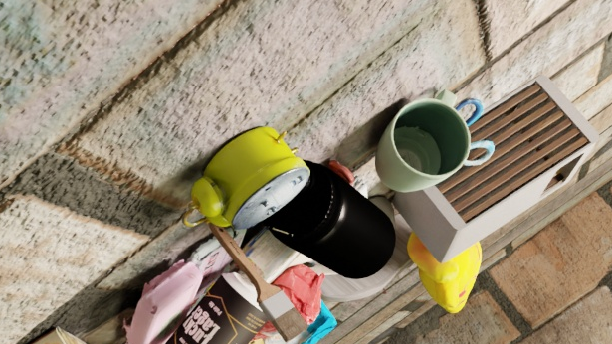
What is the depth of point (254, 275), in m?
0.875
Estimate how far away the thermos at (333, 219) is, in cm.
92.9
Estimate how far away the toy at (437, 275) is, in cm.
132.5
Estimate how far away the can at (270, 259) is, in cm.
102.5
